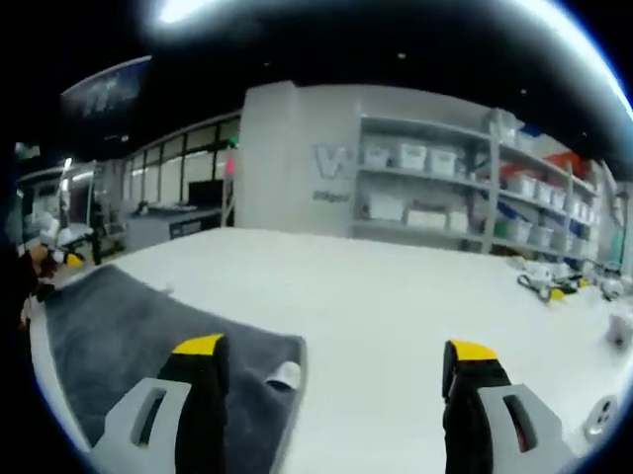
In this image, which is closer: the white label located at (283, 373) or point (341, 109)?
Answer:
The white label located at (283, 373).
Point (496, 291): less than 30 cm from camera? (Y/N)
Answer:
N.
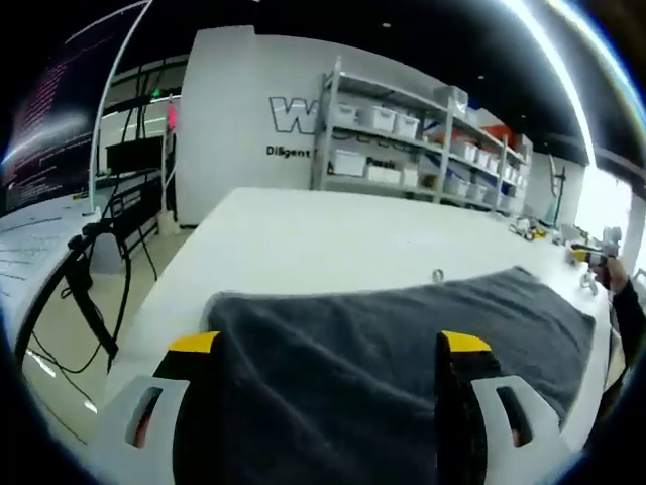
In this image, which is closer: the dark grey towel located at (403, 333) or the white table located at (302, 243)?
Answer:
The dark grey towel.
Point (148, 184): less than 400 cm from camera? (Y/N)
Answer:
Y.
